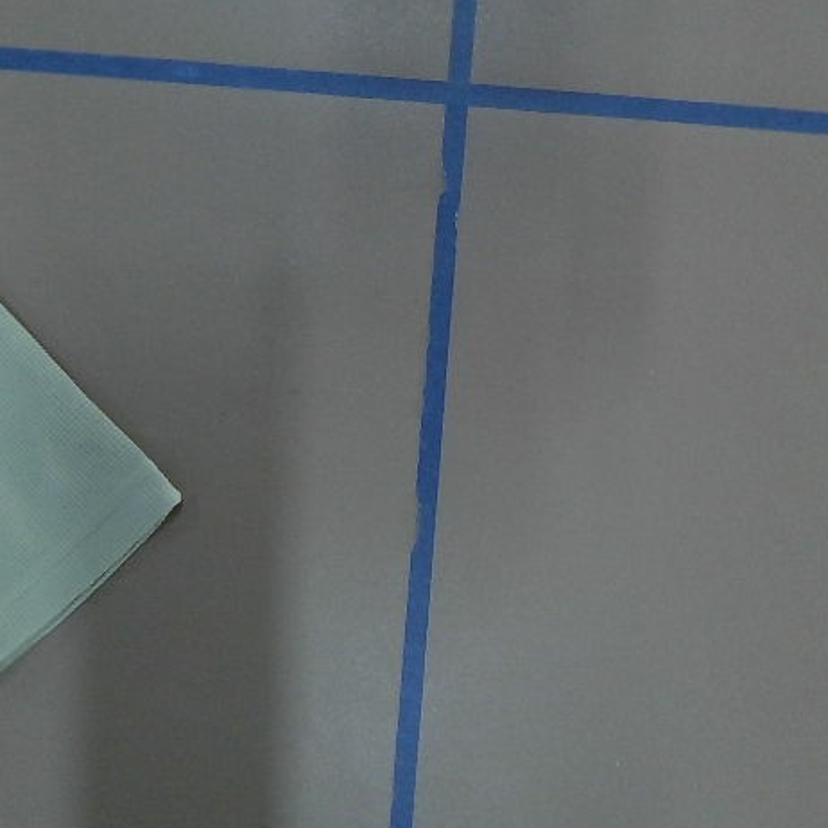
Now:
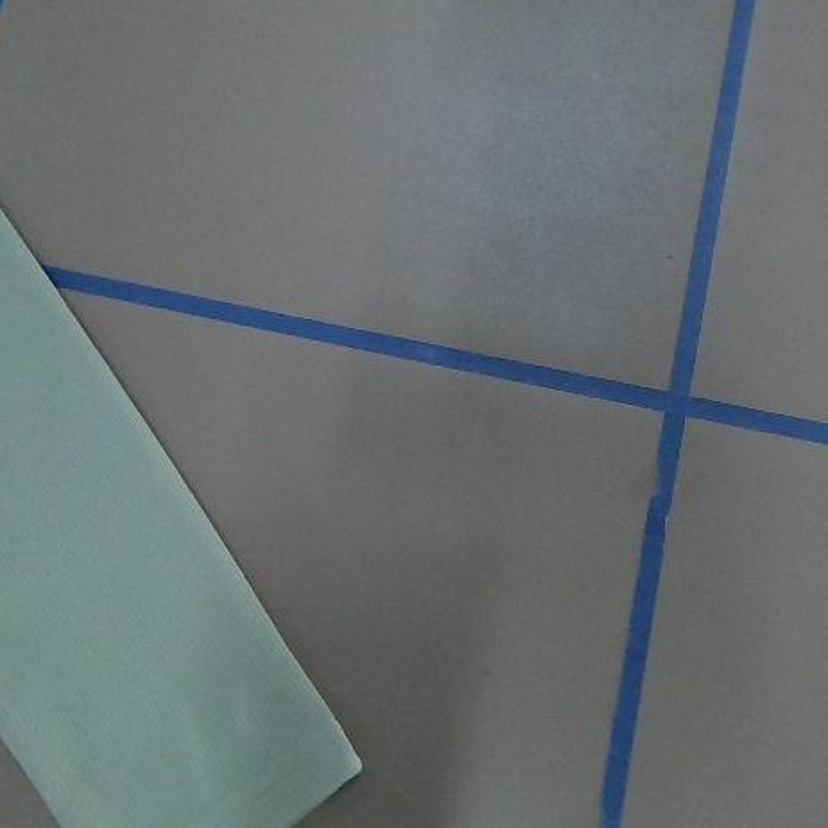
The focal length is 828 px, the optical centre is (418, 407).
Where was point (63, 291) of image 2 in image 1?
out of view
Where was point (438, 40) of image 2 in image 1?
out of view
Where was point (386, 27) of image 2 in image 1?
out of view
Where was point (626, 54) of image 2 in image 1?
out of view
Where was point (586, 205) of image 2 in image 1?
out of view
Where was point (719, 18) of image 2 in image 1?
out of view
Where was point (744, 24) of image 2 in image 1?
out of view
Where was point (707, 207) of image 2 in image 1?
out of view
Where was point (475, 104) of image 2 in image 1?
out of view
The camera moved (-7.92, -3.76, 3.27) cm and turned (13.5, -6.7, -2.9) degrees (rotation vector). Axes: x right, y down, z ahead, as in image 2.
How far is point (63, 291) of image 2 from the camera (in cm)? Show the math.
Match in image 1: out of view, so can't triangulate
Depth ≈ 39.6 cm
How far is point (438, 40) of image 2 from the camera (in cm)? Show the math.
Match in image 1: out of view, so can't triangulate
Depth ≈ 40.9 cm
